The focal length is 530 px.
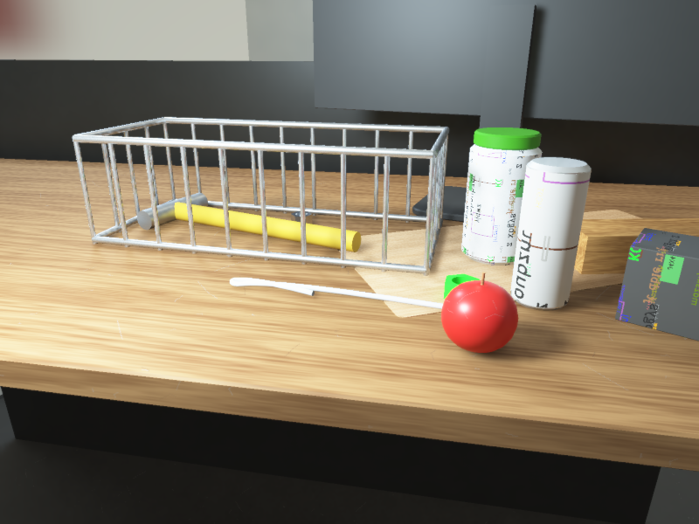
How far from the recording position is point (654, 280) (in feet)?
1.463

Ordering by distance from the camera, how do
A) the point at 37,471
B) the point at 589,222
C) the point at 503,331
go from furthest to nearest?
the point at 37,471
the point at 589,222
the point at 503,331

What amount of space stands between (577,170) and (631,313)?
0.454 ft

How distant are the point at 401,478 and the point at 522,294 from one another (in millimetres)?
1053

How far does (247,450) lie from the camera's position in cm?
145.4

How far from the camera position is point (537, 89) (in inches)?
28.38

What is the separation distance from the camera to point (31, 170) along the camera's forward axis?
1.066 meters

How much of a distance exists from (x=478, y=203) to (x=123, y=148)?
3.010 ft

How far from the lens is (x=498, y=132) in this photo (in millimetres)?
562

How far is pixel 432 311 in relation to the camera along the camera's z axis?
48.7 centimetres

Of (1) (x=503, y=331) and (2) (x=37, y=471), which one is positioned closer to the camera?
(1) (x=503, y=331)

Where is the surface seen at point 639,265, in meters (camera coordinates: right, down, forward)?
(0.248, 0.003, 0.450)

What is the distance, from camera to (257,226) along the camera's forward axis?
2.207 ft

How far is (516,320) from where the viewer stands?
15.96 inches

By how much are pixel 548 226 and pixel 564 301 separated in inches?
3.07

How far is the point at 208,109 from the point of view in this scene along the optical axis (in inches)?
44.20

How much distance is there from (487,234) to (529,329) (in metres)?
0.150

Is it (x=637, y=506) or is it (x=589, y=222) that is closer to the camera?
(x=589, y=222)

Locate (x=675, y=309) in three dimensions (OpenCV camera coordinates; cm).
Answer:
(27.5, 4.0, 44.3)

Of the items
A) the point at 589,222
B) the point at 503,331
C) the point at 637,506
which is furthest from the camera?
the point at 637,506

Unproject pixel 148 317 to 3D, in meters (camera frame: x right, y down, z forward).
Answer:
(-0.182, 0.050, 0.477)

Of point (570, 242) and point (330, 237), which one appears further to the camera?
point (330, 237)

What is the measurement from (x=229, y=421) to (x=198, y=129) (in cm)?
77.5
